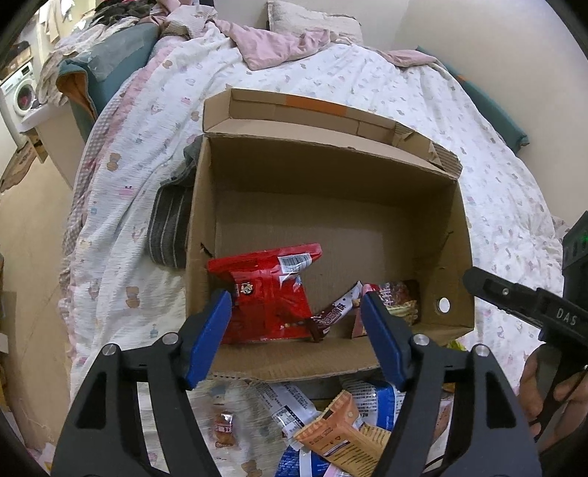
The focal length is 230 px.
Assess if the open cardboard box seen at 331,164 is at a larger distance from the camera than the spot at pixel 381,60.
No.
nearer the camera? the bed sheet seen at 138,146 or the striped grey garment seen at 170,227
The striped grey garment.
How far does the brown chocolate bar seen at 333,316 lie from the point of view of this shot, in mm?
230 millimetres.
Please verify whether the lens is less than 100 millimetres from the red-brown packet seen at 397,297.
No.
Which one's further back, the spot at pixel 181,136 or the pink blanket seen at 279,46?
The pink blanket seen at 279,46.
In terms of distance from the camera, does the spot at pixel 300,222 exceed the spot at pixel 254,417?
Yes.
